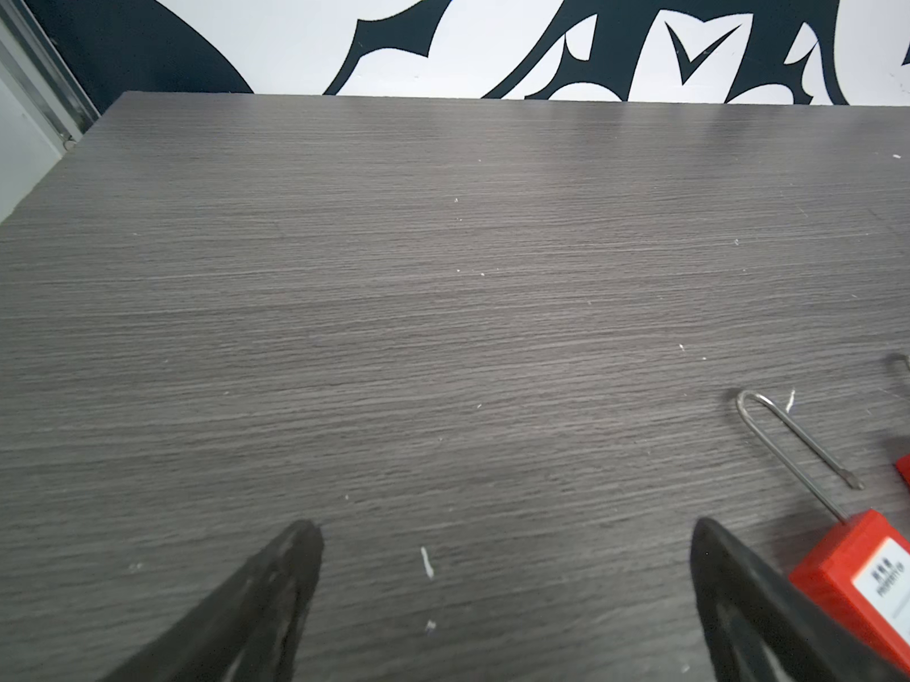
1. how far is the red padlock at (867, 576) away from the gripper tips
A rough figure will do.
The red padlock at (867, 576) is 14 centimeters away.
